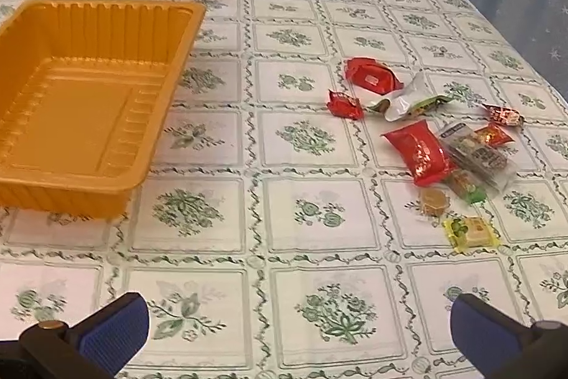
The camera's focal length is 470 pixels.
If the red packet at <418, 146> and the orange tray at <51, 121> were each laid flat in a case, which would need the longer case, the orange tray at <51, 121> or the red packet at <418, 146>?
the orange tray
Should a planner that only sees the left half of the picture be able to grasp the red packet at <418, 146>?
no
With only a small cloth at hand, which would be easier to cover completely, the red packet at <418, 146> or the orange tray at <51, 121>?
the red packet
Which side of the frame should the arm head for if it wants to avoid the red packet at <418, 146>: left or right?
left
